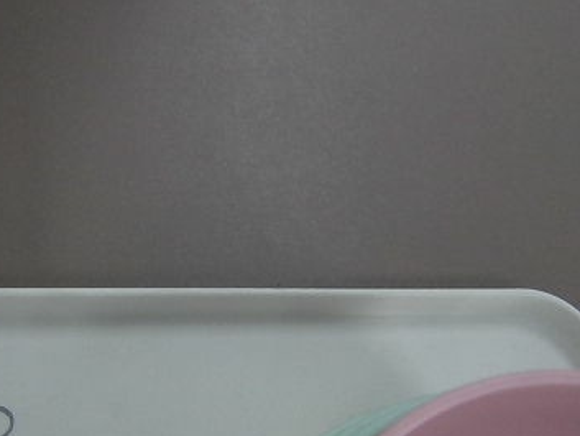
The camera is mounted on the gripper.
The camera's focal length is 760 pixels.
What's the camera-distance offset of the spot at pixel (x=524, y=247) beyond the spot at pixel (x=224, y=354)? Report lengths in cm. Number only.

5.6

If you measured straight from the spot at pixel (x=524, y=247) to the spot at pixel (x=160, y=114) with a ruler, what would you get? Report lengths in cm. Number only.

15.4

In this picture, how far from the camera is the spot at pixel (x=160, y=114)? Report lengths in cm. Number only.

28.7

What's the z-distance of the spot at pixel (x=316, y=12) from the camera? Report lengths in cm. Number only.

32.5

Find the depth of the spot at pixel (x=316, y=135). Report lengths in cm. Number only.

30.5

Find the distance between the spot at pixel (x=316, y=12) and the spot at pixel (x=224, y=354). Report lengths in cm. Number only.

14.9

